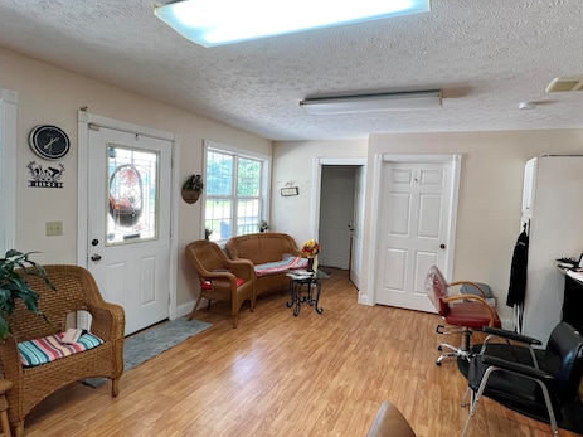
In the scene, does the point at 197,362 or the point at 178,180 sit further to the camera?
the point at 178,180

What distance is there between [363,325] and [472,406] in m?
1.92

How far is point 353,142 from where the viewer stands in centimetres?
486

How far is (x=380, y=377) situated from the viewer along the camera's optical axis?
104 inches

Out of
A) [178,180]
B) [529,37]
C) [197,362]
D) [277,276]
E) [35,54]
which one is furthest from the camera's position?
[277,276]

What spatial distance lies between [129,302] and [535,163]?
4163 mm

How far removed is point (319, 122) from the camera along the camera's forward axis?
378 cm

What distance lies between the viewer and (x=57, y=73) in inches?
101

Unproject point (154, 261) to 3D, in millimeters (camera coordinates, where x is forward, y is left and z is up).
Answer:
(3534, 1398, -436)

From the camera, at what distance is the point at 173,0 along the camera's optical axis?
153 centimetres

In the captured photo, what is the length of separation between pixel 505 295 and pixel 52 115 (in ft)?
15.7

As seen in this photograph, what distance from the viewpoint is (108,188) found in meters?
3.07

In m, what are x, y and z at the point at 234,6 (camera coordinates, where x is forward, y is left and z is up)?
(1.46, 0.25, 0.95)

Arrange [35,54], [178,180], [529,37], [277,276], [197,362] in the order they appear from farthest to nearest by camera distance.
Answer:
1. [277,276]
2. [178,180]
3. [197,362]
4. [35,54]
5. [529,37]

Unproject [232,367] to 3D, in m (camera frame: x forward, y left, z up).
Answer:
(2.78, 0.47, -1.21)

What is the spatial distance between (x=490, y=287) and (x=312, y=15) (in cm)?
370

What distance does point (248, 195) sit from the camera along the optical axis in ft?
16.6

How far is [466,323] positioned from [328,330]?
141 cm

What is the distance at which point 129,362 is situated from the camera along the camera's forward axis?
2.83m

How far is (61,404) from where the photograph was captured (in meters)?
2.31

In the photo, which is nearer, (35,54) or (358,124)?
(35,54)

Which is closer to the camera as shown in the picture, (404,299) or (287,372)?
(287,372)

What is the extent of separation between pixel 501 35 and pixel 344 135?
2.98m
